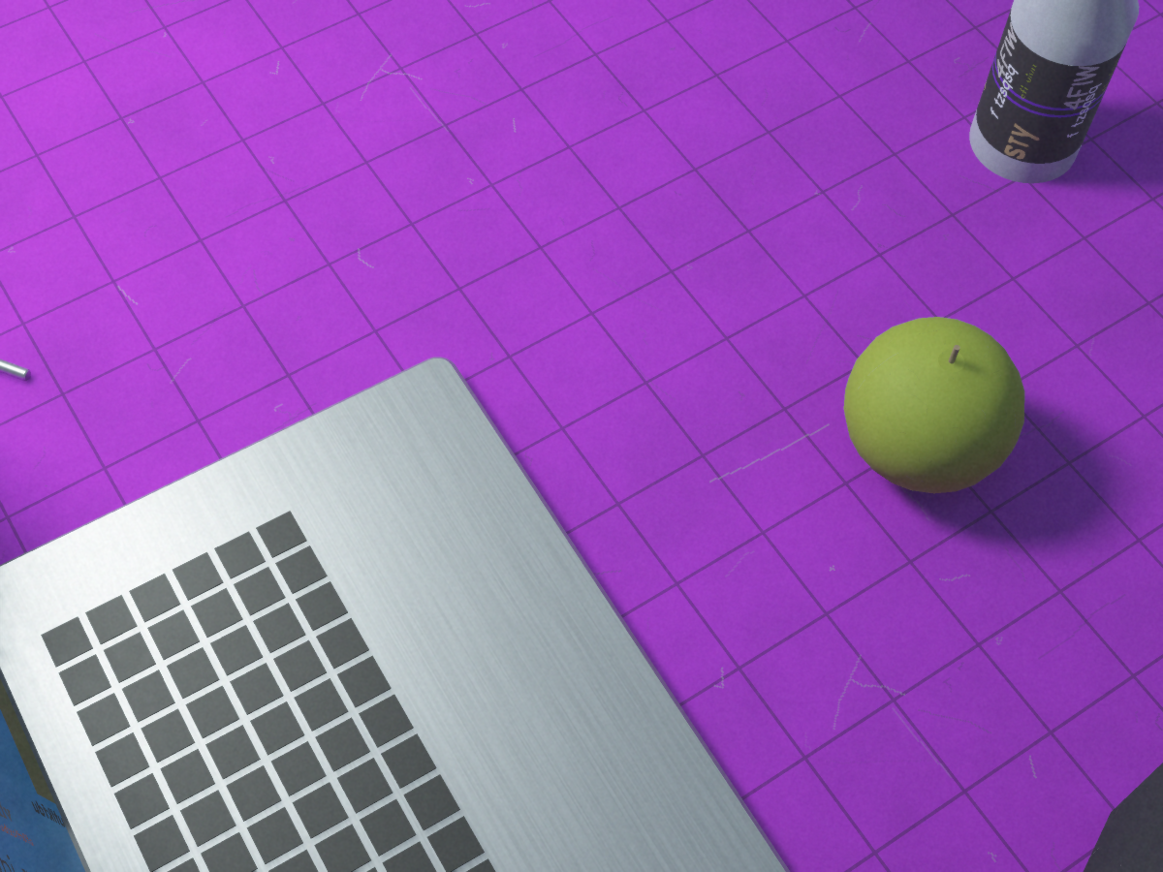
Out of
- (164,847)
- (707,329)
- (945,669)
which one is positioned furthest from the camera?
(707,329)

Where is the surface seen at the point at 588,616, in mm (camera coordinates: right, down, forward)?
(3, 74, 642)

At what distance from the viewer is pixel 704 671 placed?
25.33 inches

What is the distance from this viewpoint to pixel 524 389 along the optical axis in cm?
71.0

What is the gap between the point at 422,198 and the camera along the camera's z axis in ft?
2.51

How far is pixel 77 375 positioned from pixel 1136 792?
0.48 metres

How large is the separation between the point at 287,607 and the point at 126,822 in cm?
10.3

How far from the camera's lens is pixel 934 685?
0.64 m

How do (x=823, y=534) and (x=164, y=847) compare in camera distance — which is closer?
(x=164, y=847)

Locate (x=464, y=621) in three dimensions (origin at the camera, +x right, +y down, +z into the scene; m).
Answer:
(-0.048, 0.076, 0.640)

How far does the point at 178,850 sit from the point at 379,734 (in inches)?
3.37

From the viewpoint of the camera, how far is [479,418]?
27.10 inches

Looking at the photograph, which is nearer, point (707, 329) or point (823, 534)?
point (823, 534)

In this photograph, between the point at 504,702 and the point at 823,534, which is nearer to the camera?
the point at 504,702

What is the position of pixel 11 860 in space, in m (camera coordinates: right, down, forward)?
(-0.184, 0.137, 0.508)

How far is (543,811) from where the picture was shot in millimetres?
601

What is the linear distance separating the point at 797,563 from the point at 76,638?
11.77 inches

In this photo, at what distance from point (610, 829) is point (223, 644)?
17.2cm

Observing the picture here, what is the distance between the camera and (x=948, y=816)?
0.61 metres

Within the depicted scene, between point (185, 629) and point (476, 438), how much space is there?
0.479 ft

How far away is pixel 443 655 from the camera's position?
0.63 meters

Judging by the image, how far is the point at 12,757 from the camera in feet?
1.88

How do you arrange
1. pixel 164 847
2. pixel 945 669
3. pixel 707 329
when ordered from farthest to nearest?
pixel 707 329 > pixel 945 669 > pixel 164 847
